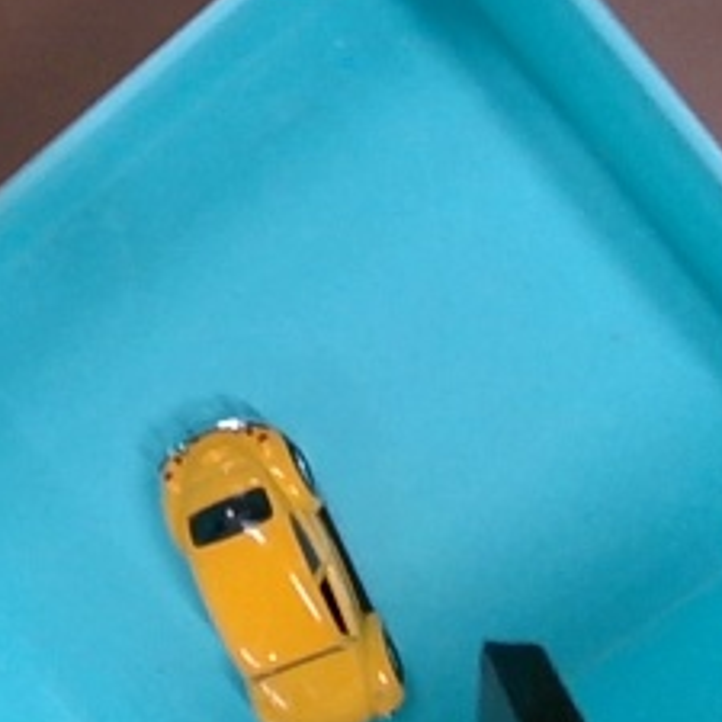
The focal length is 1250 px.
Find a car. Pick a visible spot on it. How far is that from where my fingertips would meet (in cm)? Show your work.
Where the fingertips would meet: pixel (125, 668), depth ≈ 16.4 cm
Car: pixel (280, 588), depth ≈ 37.0 cm
Ahead = object depth - fingertip depth = 37.0 - 16.4 = 20.6 cm
Right of the fingertips ≈ 3.3 cm
Down from the fingertips ≈ 5.1 cm
Straight-line distance = √(ahead² + right² + down²) = √(20.6² + 3.3² + 5.1²) = 21.5 cm
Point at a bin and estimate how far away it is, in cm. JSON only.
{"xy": [665, 133], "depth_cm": 29.3}
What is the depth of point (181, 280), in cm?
39.8
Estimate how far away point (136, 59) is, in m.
0.389
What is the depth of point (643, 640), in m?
0.392
